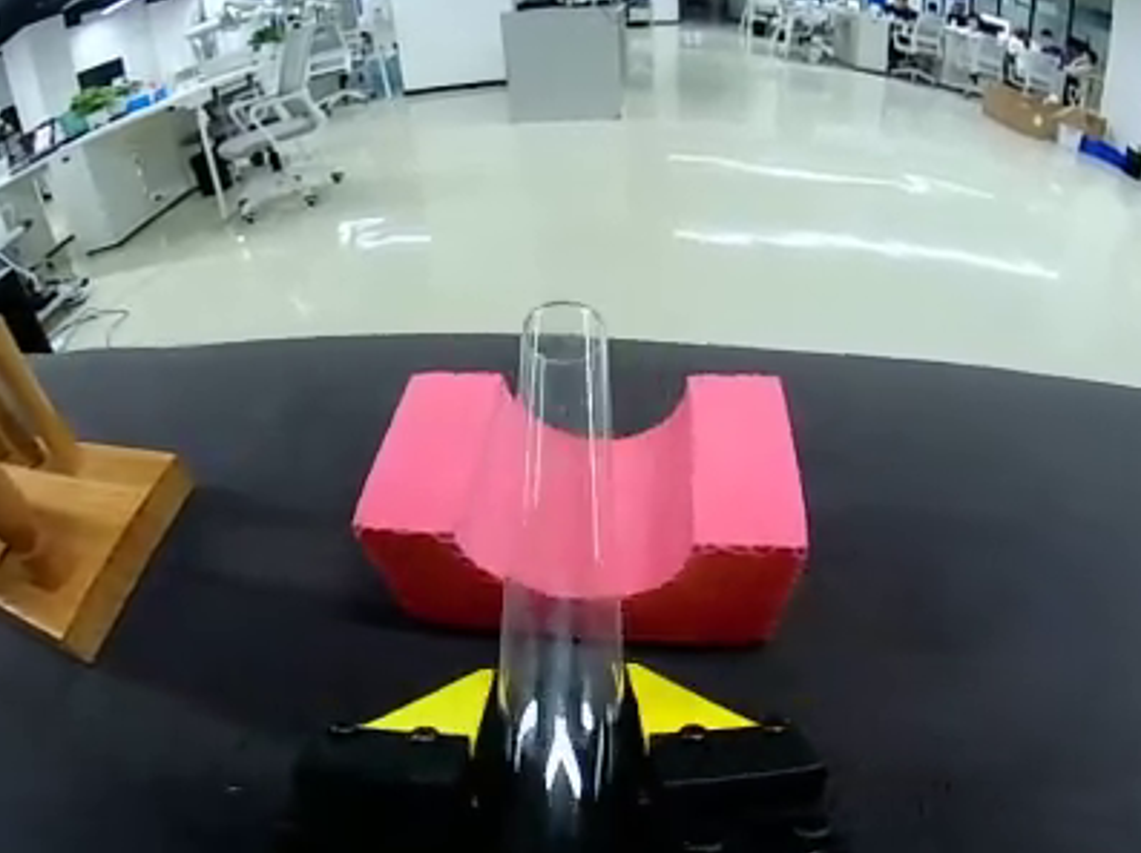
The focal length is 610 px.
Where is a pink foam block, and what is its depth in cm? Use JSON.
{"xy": [702, 558], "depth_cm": 9.9}
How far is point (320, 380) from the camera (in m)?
0.20
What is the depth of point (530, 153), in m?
2.81
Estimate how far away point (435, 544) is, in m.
0.10
